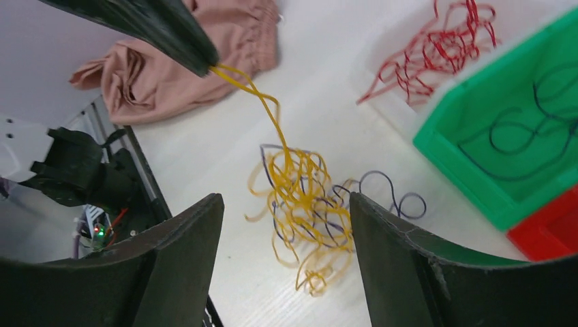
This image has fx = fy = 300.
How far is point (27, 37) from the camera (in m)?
0.53
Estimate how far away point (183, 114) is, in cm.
52.5
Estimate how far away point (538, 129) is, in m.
0.30
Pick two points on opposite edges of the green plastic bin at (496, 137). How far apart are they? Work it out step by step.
Real size ≈ 12.5 cm
Edge pixels: (488, 65), (570, 186)
Apparent size = sqrt((570 - 488)^2 + (186 - 65)^2) = 146 px
